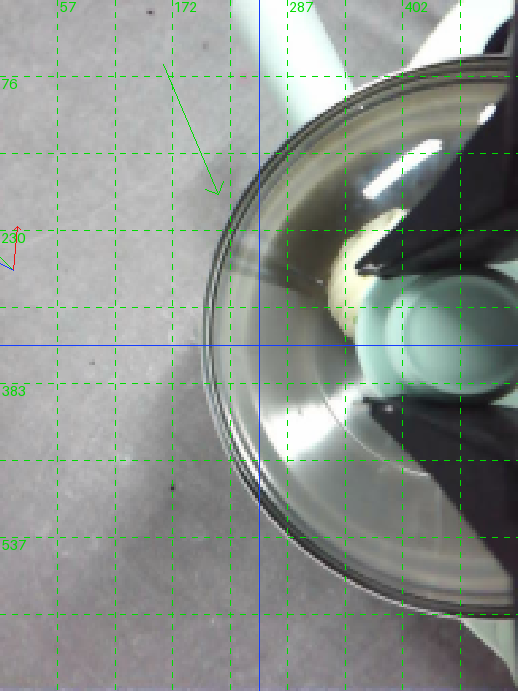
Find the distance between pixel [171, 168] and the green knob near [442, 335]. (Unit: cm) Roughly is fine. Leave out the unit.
28
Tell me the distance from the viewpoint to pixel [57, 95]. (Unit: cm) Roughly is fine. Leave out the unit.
36
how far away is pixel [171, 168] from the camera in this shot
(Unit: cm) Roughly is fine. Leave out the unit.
33
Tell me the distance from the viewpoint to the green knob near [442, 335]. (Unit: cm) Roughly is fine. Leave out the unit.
10
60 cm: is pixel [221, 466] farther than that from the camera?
No
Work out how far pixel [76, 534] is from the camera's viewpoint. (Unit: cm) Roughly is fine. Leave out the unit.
35
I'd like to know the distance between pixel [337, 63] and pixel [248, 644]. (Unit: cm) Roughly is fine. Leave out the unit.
32
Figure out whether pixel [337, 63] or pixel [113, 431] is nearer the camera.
pixel [337, 63]
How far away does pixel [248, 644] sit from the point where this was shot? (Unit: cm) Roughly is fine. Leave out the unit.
31
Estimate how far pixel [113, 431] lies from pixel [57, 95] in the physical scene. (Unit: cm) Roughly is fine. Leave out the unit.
25
